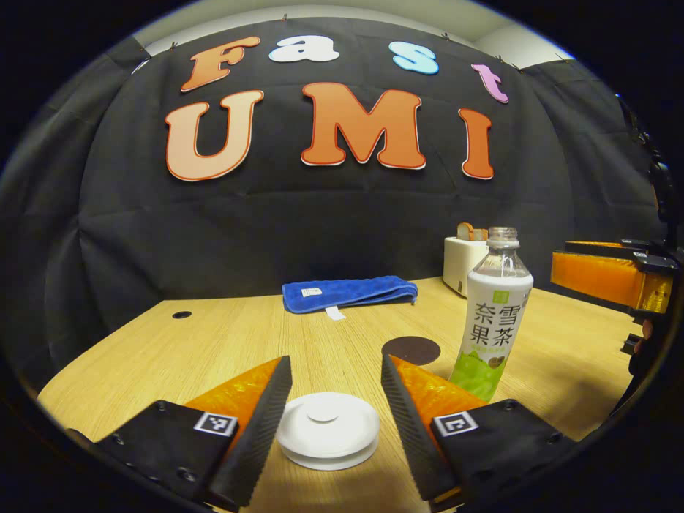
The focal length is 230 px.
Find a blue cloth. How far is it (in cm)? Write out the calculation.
Pixel: (344, 293)
Endpoints: (283, 299), (416, 287)
Size in the image = √((416 - 283)² + (299 - 287)²) = 134 px
True size ≈ 35.5 cm
Depth = focal length · true size / size in the image = 230 · 35.5 / 134 = 60.9 cm
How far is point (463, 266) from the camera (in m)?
0.54
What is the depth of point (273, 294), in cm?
69.1
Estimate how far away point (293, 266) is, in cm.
67.1
